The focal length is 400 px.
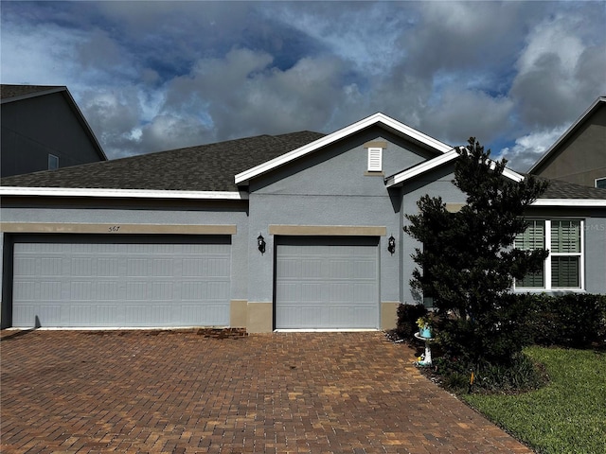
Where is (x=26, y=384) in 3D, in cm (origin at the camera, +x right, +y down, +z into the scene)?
(-462, 264, 668)

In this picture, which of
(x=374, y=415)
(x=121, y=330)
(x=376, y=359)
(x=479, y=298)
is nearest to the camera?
(x=374, y=415)

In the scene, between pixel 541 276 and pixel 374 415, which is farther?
pixel 541 276

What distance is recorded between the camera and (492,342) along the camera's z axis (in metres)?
6.75

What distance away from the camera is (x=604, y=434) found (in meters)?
4.97

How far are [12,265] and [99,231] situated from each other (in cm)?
252

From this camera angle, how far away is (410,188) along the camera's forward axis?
411 inches

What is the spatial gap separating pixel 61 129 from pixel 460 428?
1930cm

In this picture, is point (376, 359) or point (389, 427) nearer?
point (389, 427)

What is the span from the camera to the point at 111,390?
6.45 metres

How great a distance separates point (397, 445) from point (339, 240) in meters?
6.63

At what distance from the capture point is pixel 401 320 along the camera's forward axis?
9.91 m

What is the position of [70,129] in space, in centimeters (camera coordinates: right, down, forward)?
(-1084, -457, 1862)

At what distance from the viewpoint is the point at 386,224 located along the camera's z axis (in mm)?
10820

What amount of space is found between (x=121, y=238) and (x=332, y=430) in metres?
8.29

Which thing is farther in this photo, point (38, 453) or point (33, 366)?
point (33, 366)

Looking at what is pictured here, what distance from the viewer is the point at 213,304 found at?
11.1 m

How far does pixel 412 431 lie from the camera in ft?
16.8

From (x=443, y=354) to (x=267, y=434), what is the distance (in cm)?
470

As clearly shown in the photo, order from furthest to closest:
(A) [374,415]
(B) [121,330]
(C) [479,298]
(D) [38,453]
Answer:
(B) [121,330] > (C) [479,298] > (A) [374,415] > (D) [38,453]

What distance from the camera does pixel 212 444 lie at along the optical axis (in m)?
4.77

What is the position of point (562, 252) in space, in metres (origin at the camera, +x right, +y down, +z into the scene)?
(7.44, 0.72, 11.43)

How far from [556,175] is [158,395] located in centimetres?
2095
